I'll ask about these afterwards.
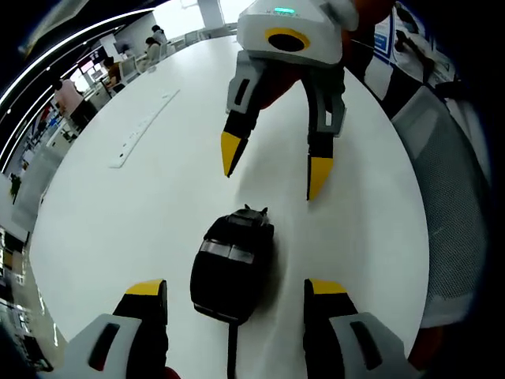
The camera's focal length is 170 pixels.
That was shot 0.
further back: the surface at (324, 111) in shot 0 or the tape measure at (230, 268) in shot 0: surface at (324, 111) in shot 0
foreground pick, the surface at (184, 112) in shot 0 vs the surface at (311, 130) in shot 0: surface at (311, 130) in shot 0
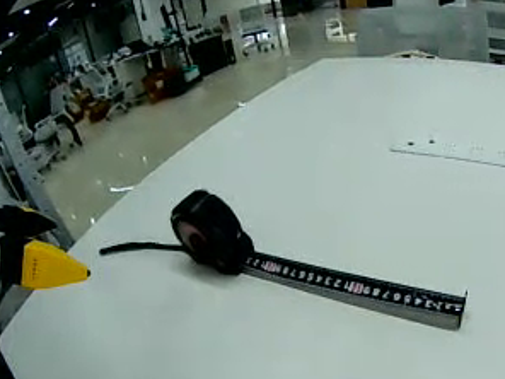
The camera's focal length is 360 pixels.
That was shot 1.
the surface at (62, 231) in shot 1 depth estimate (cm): 99.3
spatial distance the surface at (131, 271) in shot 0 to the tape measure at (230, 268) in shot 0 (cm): 17.5
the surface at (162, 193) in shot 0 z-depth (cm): 22.2
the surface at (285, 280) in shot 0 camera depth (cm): 15.4
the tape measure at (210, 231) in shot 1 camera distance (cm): 37.0
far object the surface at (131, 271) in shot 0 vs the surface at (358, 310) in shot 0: surface at (131, 271) in shot 0
